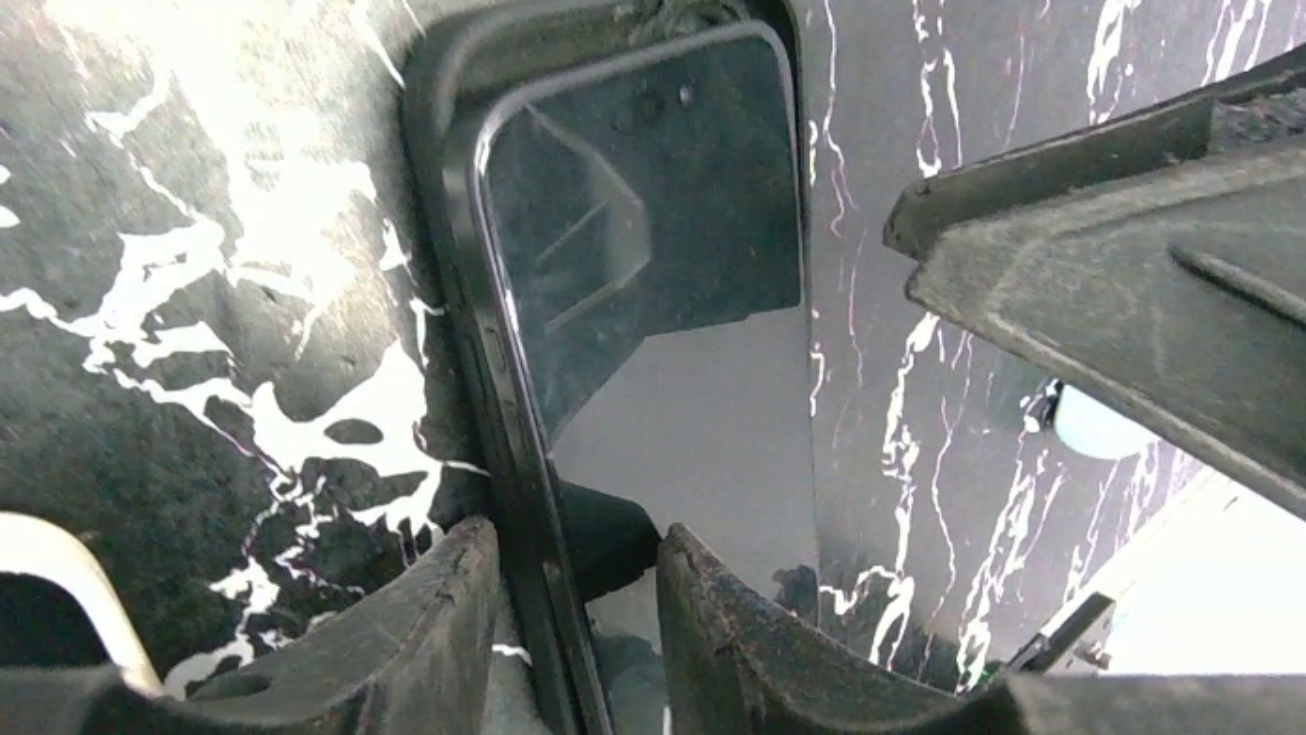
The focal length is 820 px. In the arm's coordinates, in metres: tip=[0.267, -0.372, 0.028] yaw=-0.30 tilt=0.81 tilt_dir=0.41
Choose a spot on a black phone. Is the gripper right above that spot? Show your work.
Black phone: at (619, 243)
Where the gripper would land: (571, 535)
Error right in the image ≈ 0.005 m
Error up in the image ≈ 0.053 m
Image right, in the arm's axes = (cos(yaw), sin(yaw)) = (cos(-0.30), sin(-0.30)) = (0.955, -0.296)
Image up, in the arm's axes = (-sin(yaw), cos(yaw)) = (0.296, 0.955)
Move = error right × image right + error up × image up = 0.005 × (0.955, -0.296) + 0.053 × (0.296, 0.955) = (0.020, 0.049) m
Goal = tip + move = (0.267, -0.372) + (0.020, 0.049) = (0.287, -0.323) m
Distance to move = √(0.020² + 0.049²) = 0.053 m
Lined up (within 0.02 m)? 0.053 ≥ 0.02, so no
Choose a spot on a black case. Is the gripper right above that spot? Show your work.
Black case: at (513, 44)
Where the gripper would land: (571, 535)
Error right in the image ≈ -0.009 m
Error up in the image ≈ 0.081 m
Image right, in the arm's axes = (cos(yaw), sin(yaw)) = (cos(-0.30), sin(-0.30)) = (0.955, -0.296)
Image up, in the arm's axes = (-sin(yaw), cos(yaw)) = (0.296, 0.955)
Move = error right × image right + error up × image up = -0.009 × (0.955, -0.296) + 0.081 × (0.296, 0.955) = (0.015, 0.080) m
Goal = tip + move = (0.267, -0.372) + (0.015, 0.080) = (0.282, -0.292) m
Distance to move = √(0.015² + 0.080²) = 0.081 m
Lined up (within 0.02 m)? 0.081 ≥ 0.02, so no
